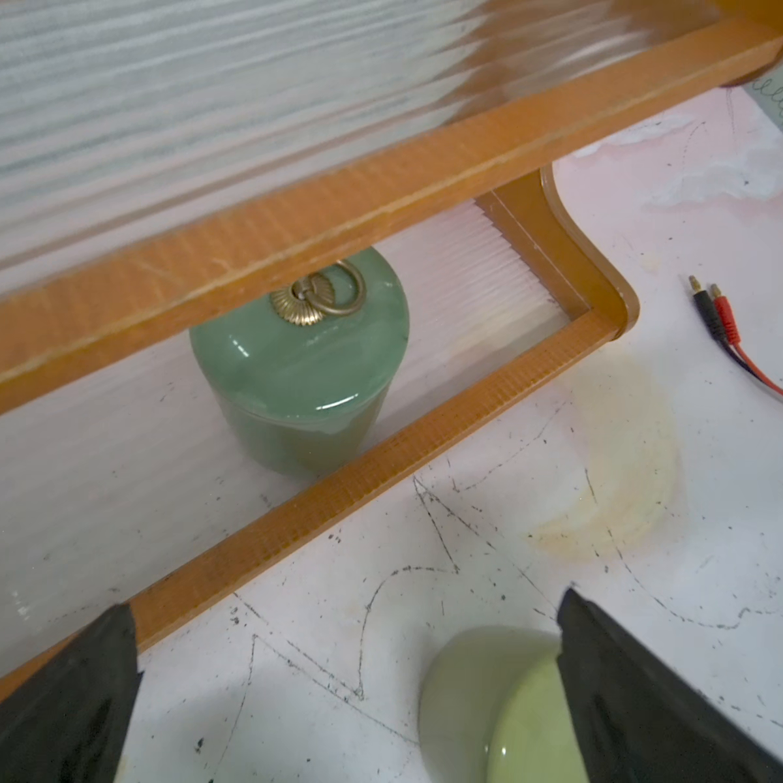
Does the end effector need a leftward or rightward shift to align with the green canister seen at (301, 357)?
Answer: The green canister seen at (301, 357)? left.
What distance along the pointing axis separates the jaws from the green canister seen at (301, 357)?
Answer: 72 millimetres more.
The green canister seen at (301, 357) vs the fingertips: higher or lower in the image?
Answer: The green canister seen at (301, 357) is higher in the image.
